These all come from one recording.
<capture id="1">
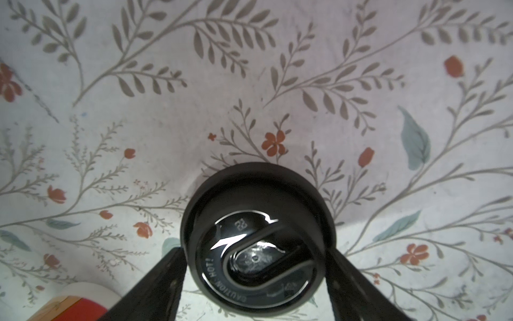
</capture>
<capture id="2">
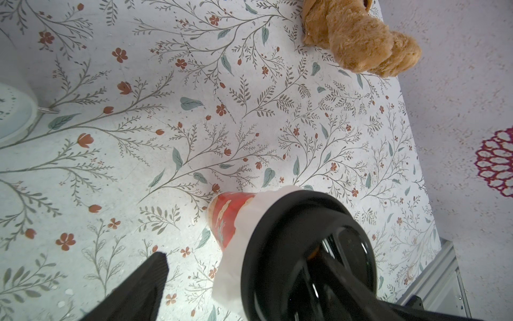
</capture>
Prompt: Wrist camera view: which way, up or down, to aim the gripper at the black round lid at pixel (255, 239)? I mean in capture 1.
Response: Up.

